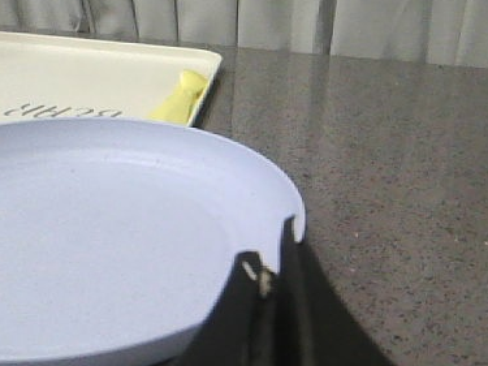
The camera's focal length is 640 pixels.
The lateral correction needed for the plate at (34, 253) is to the left.
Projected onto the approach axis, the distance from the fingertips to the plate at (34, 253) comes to 0.18 meters.
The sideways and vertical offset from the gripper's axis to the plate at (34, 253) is 0.12 meters to the left and 0.10 meters down.
